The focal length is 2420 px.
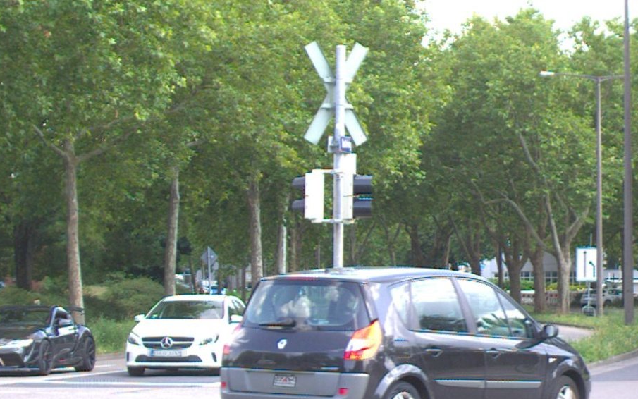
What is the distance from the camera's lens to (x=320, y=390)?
19977 millimetres

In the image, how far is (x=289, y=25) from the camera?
63414 mm

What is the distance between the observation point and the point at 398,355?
2036 cm

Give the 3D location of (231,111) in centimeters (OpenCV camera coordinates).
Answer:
(-235, -233, 6513)

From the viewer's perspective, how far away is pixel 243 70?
209 feet

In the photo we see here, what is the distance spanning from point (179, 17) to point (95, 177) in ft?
52.3

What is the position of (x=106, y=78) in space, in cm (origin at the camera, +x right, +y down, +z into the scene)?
(-475, -268, 5415)

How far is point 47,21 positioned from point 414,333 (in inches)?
1202

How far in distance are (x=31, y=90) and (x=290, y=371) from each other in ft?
109

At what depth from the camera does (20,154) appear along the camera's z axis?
6526cm

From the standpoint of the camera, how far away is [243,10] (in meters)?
63.0

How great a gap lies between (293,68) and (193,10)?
1538cm

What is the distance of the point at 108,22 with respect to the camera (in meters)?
51.3

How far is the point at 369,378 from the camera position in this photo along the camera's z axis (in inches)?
794

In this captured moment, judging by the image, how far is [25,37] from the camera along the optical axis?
164 ft

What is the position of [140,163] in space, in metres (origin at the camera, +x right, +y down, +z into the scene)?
(-4.91, -0.97, 66.64)

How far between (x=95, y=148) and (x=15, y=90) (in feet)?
36.9

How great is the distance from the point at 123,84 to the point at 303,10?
12.3 meters
